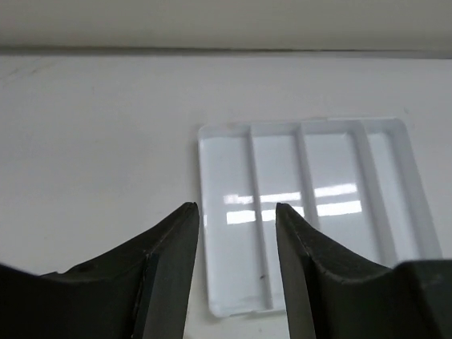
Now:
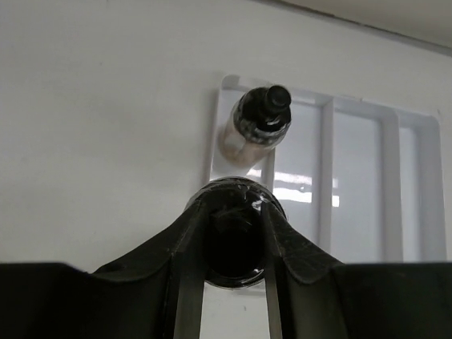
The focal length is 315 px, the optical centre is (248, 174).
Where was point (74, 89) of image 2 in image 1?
[79, 166]
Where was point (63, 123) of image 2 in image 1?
[74, 196]
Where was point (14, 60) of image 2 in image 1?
[28, 154]
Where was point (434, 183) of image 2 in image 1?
[413, 179]
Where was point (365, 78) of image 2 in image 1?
[329, 98]
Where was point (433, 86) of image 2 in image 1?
[396, 89]
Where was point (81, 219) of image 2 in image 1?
hidden
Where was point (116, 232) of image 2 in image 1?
hidden
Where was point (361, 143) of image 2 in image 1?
[338, 156]
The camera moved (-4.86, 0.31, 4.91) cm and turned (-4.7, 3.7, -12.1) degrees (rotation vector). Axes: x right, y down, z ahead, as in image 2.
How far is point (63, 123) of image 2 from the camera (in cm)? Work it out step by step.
In image 1: (74, 196)
Lens distortion: small
With the camera's turn undone = (74, 196) rotated by (4.7, -3.7, 12.1) degrees = (48, 130)
Disparity in x = 48 - 63 = -15 px
Pixels from centre = 48 - 248 = -200 px
Depth = (focal length × move right - pixels from centre × move ahead) / disparity = (315 × (-4.86) - (-200) × 4.91) / (-15) = (-1530.9 - (-982)) / (-15) = -548.9 / (-15) = 36.6 cm
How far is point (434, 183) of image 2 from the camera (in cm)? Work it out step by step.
In image 1: (413, 179)
Lens distortion: small
With the camera's turn undone = (413, 179) rotated by (4.7, -3.7, 12.1) degrees = (386, 185)
Disparity in x = 386 - 434 = -48 px
Pixels from centre = 386 - 248 = 138 px
Depth = (focal length × move right - pixels from centre × move ahead) / disparity = (315 × (-4.86) - 138 × 4.91) / (-48) = (-1530.9 - 677.58) / (-48) = -2208.48 / (-48) = 46.0 cm
